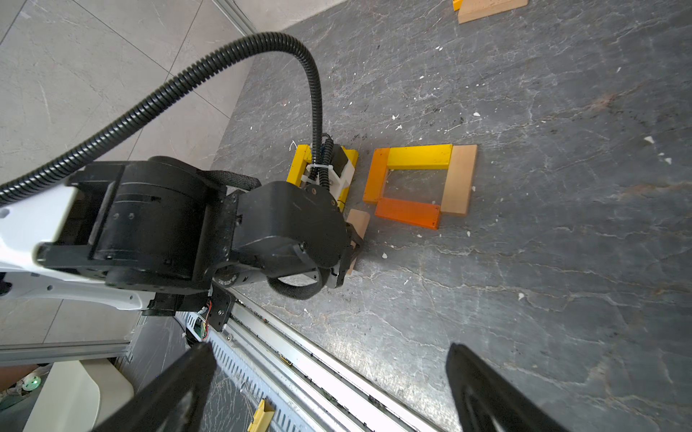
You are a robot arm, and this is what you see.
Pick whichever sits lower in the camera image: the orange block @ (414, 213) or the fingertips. The fingertips.
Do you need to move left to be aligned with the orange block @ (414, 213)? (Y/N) N.
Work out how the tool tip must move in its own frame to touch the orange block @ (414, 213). Right by 0.109 m, down by 0.058 m, forward by 0.239 m.
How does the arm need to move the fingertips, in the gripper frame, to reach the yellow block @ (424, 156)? Right by 0.128 m, up by 0.004 m, forward by 0.289 m.
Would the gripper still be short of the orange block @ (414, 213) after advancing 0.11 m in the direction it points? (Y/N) Y.
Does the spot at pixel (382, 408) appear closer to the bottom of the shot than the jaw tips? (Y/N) Y.
